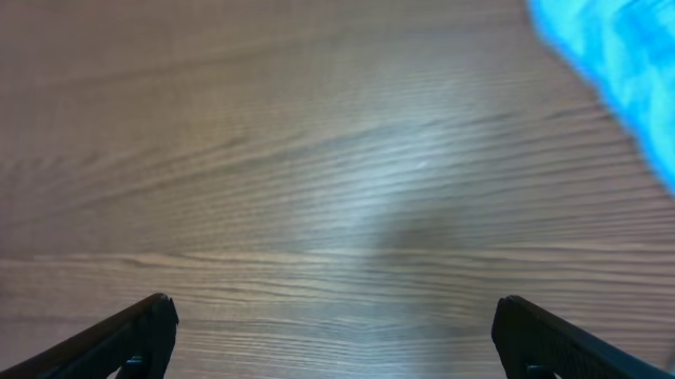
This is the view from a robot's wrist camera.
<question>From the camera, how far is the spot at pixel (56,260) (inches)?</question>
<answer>16.1 inches</answer>
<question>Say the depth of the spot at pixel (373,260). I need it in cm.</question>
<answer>33.1 centimetres</answer>
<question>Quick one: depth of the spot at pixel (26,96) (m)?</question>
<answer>0.426 metres</answer>
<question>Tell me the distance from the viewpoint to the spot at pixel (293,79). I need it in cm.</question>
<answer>35.2 centimetres</answer>
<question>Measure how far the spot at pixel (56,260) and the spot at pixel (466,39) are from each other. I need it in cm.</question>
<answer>52.1 centimetres</answer>
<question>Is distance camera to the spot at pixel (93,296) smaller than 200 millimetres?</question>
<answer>no</answer>
